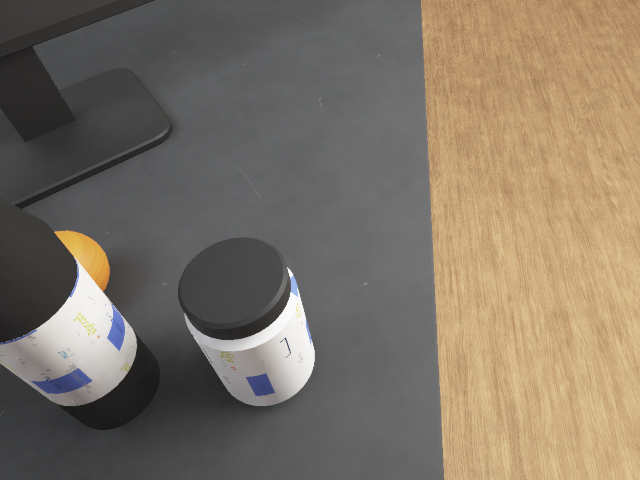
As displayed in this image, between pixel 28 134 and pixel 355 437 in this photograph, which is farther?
pixel 28 134

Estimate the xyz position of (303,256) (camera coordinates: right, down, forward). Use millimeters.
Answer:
(-13, 13, 388)

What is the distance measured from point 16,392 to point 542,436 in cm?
98.8

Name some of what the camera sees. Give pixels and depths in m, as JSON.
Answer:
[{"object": "jar", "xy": [248, 319], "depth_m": 0.241}]

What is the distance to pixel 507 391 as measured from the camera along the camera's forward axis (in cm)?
107.8

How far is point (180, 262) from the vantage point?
0.399m

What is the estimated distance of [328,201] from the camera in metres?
0.423

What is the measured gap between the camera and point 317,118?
50.0 cm

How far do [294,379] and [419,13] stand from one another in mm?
500

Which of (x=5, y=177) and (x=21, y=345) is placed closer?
(x=21, y=345)

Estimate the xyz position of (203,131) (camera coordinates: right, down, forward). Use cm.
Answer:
(-11.9, -11.1, 50.9)

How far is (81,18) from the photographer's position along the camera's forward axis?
1.530 ft

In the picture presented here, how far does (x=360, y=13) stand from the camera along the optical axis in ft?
2.067

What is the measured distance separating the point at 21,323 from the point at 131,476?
0.127 meters

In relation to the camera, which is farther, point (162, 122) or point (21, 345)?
point (162, 122)

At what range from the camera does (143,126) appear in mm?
509

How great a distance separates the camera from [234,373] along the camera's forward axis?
0.274m

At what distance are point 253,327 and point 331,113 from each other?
313mm
